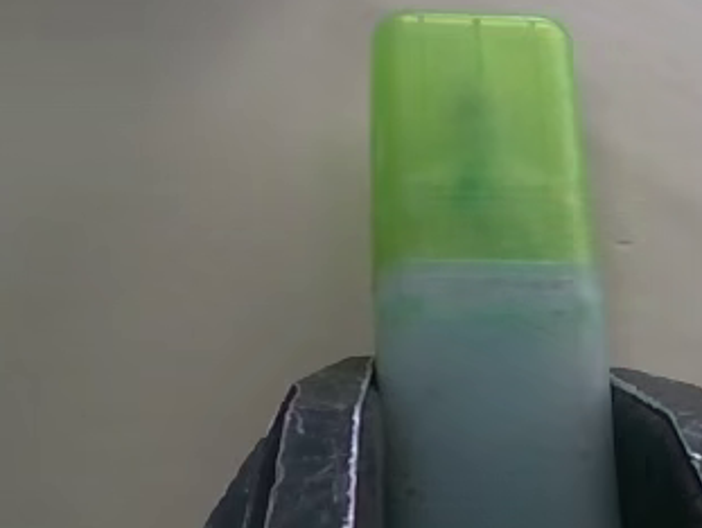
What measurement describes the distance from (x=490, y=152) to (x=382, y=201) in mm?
13

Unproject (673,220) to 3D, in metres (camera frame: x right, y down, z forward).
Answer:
(0.041, -0.006, 0.112)

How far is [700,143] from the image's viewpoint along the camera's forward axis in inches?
4.64

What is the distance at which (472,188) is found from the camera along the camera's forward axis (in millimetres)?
96

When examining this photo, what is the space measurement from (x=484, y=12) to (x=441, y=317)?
59 millimetres

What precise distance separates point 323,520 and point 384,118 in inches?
2.04

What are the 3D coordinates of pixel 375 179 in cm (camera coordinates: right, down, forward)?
(0.3, -1.0, 10.2)

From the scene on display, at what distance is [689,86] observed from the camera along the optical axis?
123 millimetres

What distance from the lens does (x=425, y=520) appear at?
0.268 feet

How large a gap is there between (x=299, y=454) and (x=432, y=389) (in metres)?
0.017

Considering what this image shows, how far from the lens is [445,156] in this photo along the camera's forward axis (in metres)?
0.098

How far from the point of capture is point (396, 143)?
0.329 feet

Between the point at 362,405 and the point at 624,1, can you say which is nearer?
the point at 362,405

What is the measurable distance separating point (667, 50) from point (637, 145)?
0.061 feet

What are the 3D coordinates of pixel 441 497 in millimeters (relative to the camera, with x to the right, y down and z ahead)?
(8, 22, 82)

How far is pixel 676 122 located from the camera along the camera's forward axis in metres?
0.119

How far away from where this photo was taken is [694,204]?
0.113 metres

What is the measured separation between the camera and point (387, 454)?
0.085m
